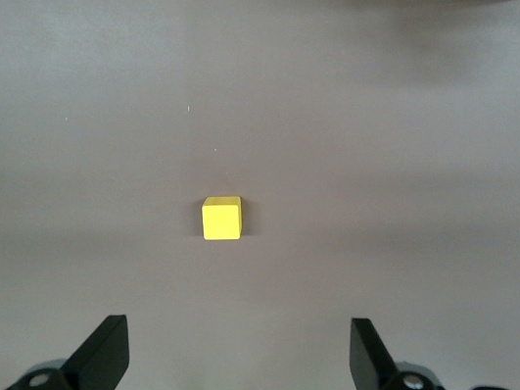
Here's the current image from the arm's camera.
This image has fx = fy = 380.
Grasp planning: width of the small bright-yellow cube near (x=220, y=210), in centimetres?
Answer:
about 5.1 centimetres
